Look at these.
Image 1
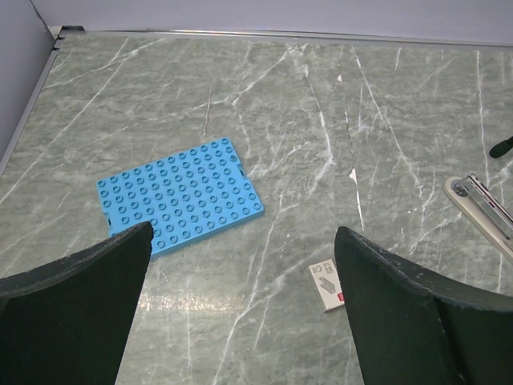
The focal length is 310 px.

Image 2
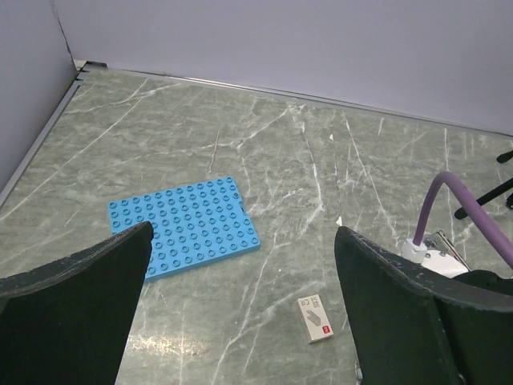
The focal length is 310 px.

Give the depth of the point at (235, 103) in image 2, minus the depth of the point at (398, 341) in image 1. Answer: 22.1 inches
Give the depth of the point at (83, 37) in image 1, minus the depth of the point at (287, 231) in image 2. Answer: 3.5 inches
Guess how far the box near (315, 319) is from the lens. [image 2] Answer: roughly 15.8 inches
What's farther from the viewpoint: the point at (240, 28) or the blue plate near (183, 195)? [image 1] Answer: the point at (240, 28)
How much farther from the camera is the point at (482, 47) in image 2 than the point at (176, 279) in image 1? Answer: 8.3 inches
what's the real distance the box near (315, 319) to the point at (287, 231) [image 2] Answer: roughly 5.4 inches
